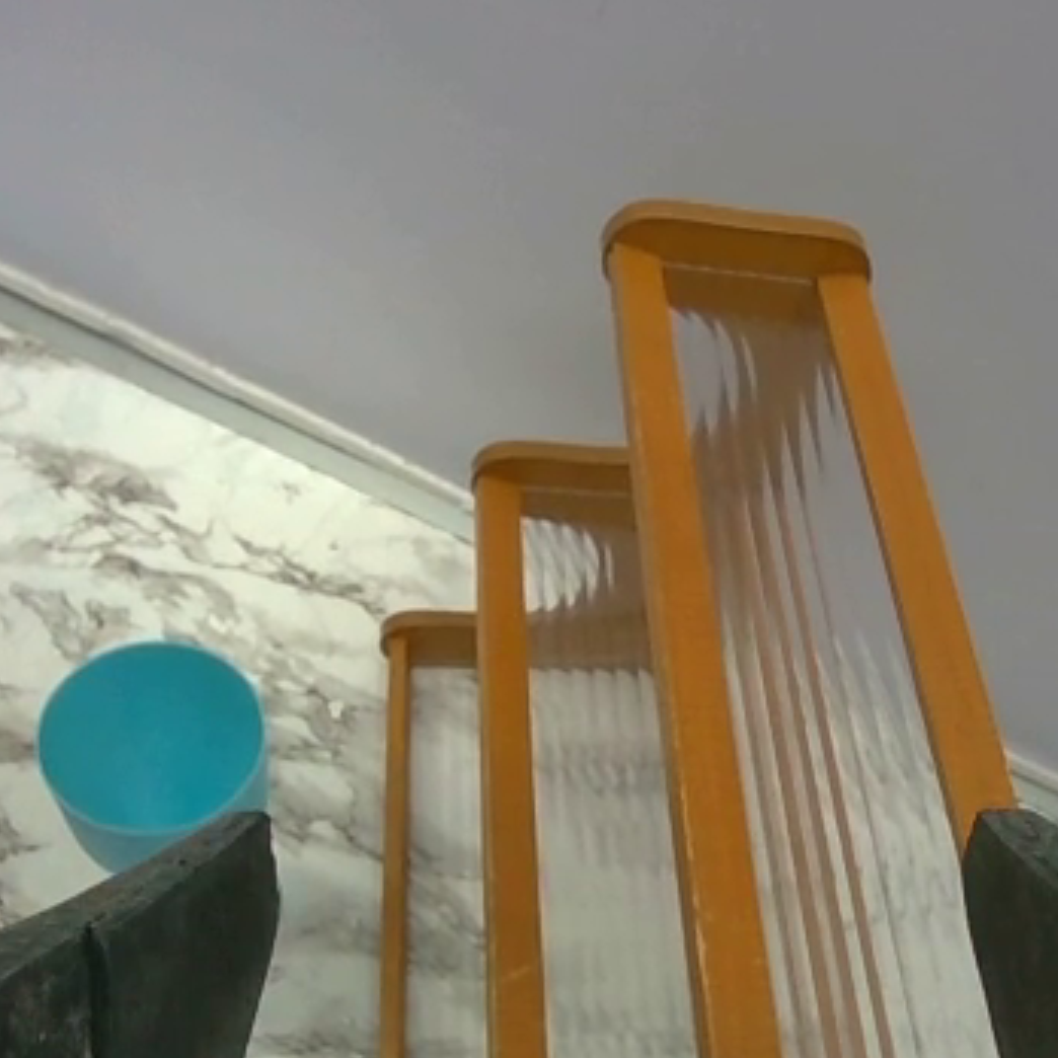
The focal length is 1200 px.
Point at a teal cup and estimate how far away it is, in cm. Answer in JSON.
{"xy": [156, 725], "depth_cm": 49.2}
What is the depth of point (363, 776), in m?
0.64
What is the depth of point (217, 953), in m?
0.13
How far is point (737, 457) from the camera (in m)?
0.43
